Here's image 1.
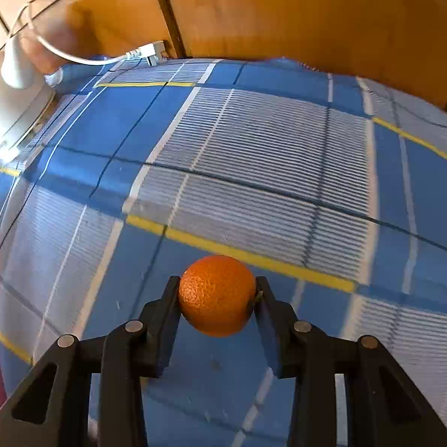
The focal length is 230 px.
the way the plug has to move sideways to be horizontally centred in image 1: right.
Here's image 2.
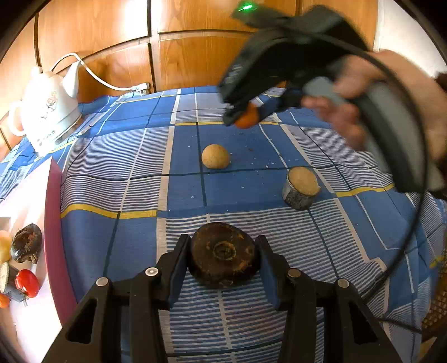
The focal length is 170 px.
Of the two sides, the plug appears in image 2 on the left.
